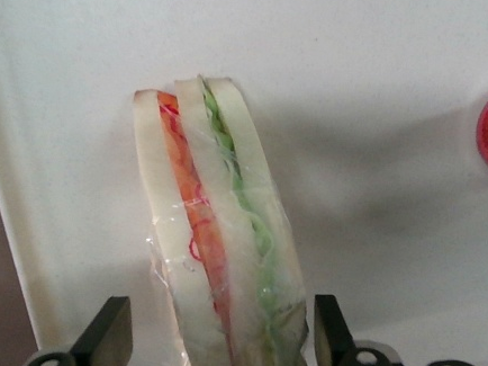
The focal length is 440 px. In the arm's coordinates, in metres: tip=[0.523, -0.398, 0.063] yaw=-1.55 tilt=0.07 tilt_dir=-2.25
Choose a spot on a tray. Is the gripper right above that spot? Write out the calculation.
Tray: pixel (366, 12)
Where the gripper would land: (218, 291)
Error right in the image ≈ 0.070 m
Error up in the image ≈ 0.105 m
Image right, in the arm's axes = (cos(yaw), sin(yaw)) = (cos(-1.55), sin(-1.55)) = (0.021, -1.000)
Image up, in the arm's axes = (-sin(yaw), cos(yaw)) = (1.000, 0.021)
Move = error right * image right + error up * image up = 0.070 * (0.021, -1.000) + 0.105 * (1.000, 0.021) = (0.106, -0.068) m
New position = tip + move = (0.523, -0.398) + (0.106, -0.068) = (0.629, -0.466) m
Length of the move = sqrt(0.106^2 + (-0.068)^2) = 0.126 m
Lined up (within 0.02 m)? 0.126 >= 0.02, so no
